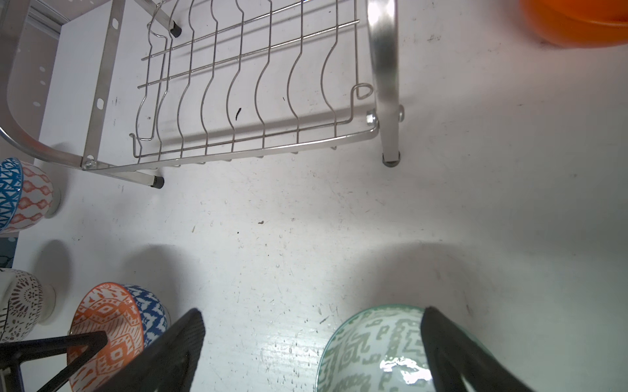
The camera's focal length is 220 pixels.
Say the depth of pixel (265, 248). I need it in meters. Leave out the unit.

0.241

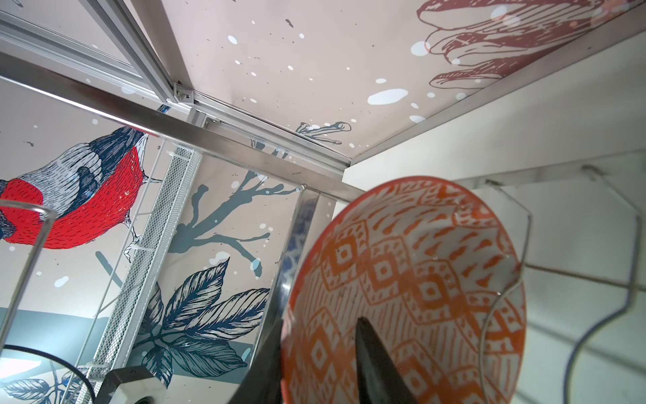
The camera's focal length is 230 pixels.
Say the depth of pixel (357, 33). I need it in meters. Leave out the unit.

0.253

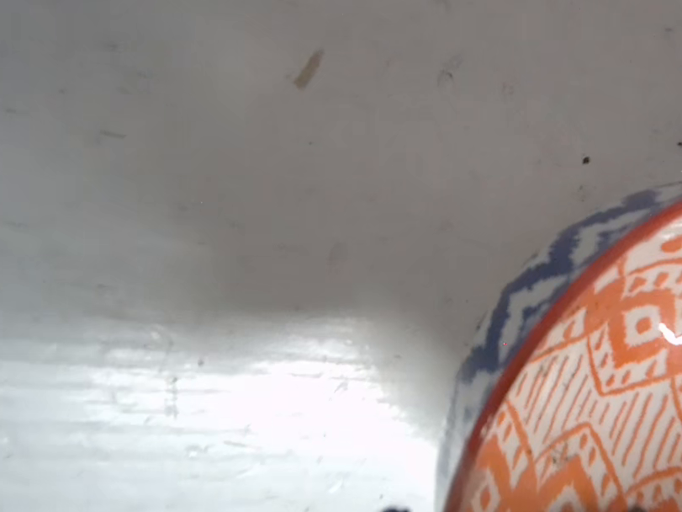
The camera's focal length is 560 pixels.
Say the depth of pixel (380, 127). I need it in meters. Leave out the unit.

0.122

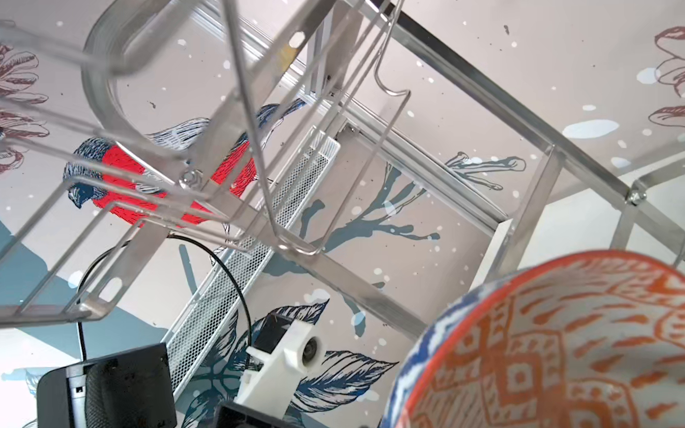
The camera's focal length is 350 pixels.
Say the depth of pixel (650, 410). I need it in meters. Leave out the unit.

0.105

